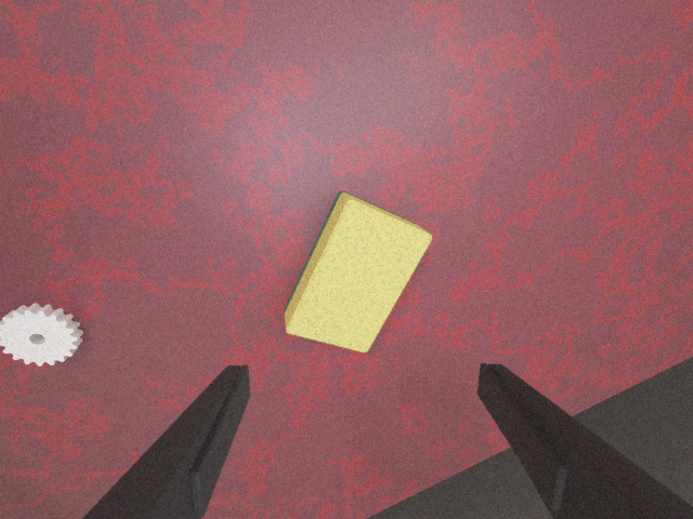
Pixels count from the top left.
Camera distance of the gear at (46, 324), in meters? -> 0.20 m
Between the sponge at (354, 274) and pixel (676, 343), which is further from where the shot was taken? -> pixel (676, 343)
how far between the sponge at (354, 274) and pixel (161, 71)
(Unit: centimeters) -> 15 cm
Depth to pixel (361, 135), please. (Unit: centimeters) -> 21 cm
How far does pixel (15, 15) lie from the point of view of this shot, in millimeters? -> 151 mm
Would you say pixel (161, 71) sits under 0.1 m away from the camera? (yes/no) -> no
